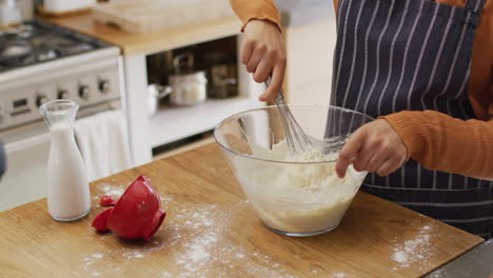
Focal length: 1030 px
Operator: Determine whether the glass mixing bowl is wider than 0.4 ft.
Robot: Yes
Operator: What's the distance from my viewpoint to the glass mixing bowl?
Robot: 5.6 ft
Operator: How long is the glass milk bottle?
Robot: 0.7 ft
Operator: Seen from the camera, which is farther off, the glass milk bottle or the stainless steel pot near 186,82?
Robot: The stainless steel pot
